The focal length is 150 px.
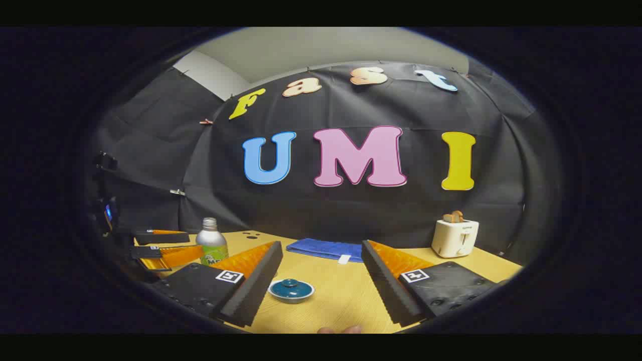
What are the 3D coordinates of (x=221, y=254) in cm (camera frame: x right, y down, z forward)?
(-17.9, 12.6, 20.1)

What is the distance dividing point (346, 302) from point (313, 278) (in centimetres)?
14.0

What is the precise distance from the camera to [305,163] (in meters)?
0.623

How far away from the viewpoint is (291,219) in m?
0.677

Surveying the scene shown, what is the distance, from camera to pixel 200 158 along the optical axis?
0.699 metres

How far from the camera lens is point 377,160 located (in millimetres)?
520

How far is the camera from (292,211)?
2.195ft

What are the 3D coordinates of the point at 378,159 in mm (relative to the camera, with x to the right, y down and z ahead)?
(209, -139, 518)

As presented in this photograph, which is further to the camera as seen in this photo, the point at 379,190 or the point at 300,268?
the point at 379,190

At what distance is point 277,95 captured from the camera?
2.105ft

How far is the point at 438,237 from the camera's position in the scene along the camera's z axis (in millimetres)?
386

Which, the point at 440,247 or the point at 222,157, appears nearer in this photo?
the point at 440,247

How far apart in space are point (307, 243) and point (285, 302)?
41.2 centimetres

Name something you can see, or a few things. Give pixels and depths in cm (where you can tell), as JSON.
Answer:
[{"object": "blue cloth", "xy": [326, 249], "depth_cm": 54.8}, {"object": "white toaster", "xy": [454, 237]}, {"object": "teacup lid", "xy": [291, 288], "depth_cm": 21.0}]

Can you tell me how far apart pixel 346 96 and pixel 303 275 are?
77.1 centimetres

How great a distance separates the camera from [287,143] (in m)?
0.637

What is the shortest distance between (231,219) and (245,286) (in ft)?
2.930

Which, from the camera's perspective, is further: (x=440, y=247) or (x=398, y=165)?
(x=398, y=165)
